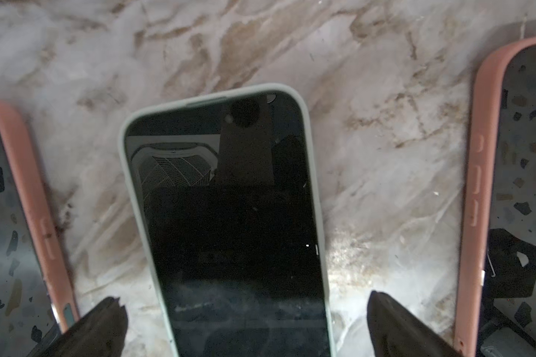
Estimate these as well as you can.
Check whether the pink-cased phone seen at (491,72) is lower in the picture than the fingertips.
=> no
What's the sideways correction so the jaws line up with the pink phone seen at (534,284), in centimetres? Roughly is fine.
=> 13 cm to the right
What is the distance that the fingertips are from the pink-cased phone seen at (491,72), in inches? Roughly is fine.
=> 5 in
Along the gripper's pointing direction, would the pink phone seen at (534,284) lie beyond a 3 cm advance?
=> no
